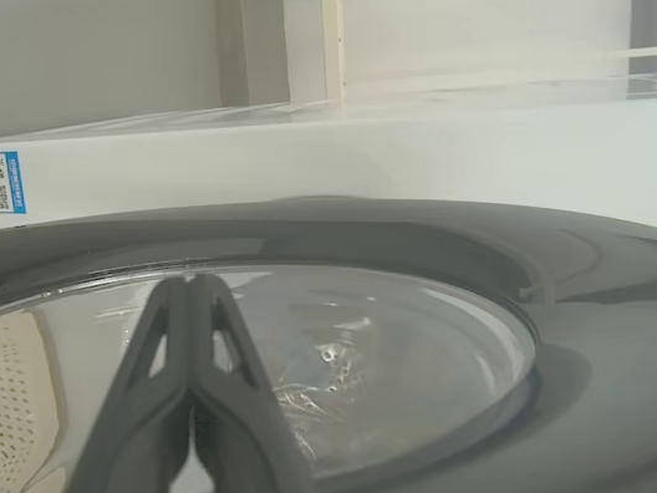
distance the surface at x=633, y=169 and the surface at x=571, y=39 about 75.0 cm
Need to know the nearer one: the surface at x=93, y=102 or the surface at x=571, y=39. the surface at x=93, y=102
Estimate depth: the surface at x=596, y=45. about 105.3 cm
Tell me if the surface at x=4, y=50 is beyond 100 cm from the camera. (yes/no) no
